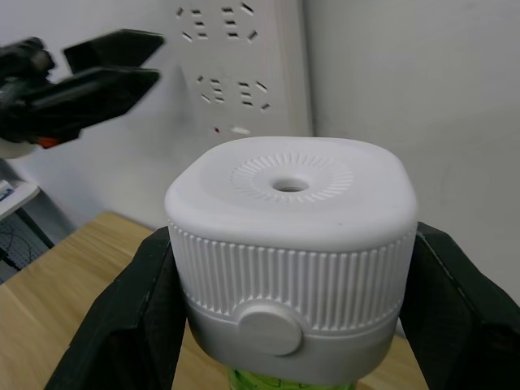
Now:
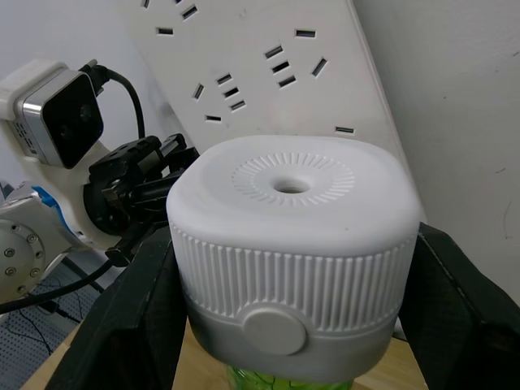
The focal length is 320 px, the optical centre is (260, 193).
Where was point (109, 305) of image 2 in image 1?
on the gripper
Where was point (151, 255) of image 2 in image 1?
on the gripper
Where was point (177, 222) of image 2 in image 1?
on the gripper
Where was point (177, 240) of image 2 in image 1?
on the gripper
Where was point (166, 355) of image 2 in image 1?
on the gripper
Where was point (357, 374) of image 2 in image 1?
on the gripper
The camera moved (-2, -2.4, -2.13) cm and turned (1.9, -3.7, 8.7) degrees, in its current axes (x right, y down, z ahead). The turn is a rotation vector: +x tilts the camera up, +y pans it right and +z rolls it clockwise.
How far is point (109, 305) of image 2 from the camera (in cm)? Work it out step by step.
Same point in image 1: it moves with the camera, so can't triangulate
Depth ≈ 6.1 cm
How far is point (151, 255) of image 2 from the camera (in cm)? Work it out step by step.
Same point in image 1: it moves with the camera, so can't triangulate
Depth ≈ 7.3 cm
